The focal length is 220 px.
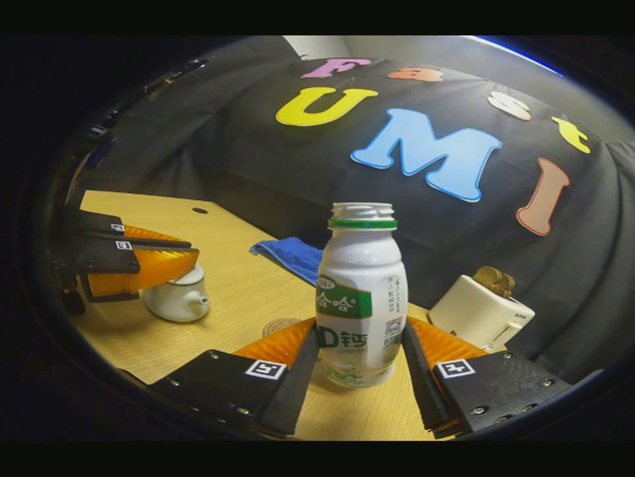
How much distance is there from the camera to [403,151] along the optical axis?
1.814ft

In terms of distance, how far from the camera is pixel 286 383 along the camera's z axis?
67 millimetres

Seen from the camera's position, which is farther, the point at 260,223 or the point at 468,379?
the point at 260,223

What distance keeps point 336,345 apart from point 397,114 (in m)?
0.73

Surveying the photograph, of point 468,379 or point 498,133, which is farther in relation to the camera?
point 498,133

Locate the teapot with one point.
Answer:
(176,301)

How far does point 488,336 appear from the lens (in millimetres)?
254

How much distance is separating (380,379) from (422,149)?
635mm

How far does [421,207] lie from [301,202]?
37.3 centimetres

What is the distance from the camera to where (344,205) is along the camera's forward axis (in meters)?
0.12

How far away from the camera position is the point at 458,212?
0.49m

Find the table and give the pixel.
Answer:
(233,291)

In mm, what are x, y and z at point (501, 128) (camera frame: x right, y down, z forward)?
(542, -424, 415)

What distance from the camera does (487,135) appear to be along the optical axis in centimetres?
44.0

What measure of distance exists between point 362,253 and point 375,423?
0.18 meters

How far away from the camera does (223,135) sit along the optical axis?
747 mm

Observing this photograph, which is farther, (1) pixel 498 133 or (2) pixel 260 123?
(2) pixel 260 123

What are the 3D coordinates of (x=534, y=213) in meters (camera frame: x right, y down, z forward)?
(0.599, -0.106, 0.383)

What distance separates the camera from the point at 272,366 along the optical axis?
0.07 meters

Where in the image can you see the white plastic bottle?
(362, 298)
